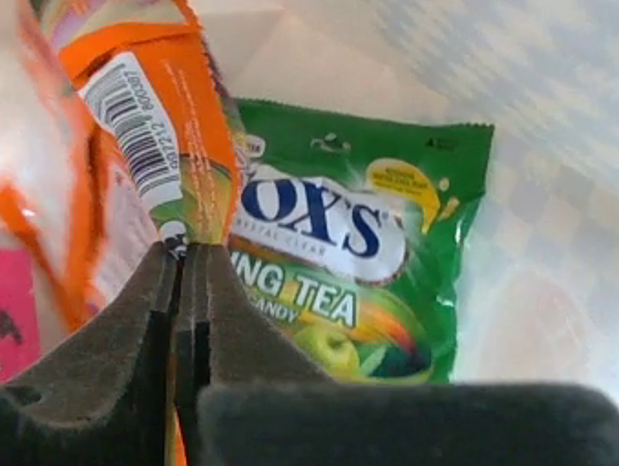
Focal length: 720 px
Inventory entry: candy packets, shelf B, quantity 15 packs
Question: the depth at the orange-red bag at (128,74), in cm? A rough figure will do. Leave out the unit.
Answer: 14

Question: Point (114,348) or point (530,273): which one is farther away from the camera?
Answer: point (530,273)

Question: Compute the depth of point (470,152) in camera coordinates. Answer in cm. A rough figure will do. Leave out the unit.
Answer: 28

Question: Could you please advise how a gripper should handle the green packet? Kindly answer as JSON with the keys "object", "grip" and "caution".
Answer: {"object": "green packet", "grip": "pinch it gently by a sealed edge", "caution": "avoid squeezing hard, as the soft packaging could tear or the contents could be crushed"}

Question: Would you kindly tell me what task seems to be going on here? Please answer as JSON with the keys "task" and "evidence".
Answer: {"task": "picking up or moving a packaged item", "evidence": "the gripper's jaws appear to be holding the end of a wrapper"}

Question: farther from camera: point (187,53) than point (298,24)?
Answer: No

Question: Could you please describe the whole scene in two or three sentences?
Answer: A dark gripper is closed around the end of an orange package that has a barcode on it. Behind it lies a green candy packet on a pale surface, with more colourful packaging at the left edge. A faint checked pattern is visible toward the upper right.

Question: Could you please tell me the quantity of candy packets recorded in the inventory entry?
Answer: The recorded quantity is 15 packs.

